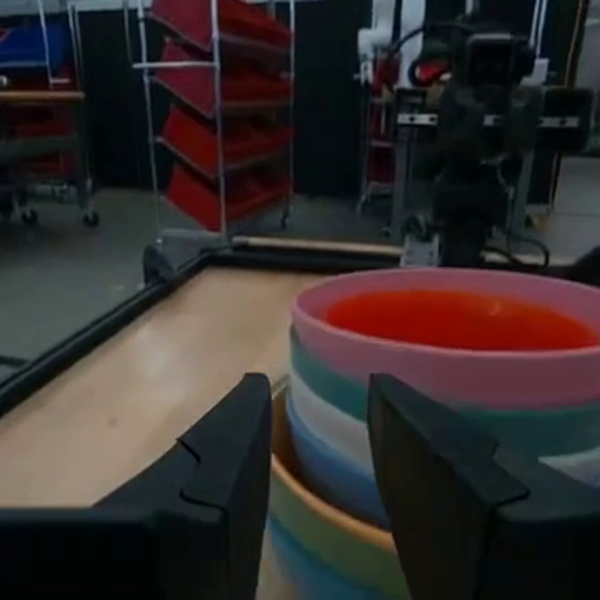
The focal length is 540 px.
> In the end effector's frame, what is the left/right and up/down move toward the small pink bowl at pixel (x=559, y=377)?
8.5 centimetres to the right, 2.9 centimetres down
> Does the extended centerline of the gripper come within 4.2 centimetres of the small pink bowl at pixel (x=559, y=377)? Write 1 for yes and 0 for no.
0
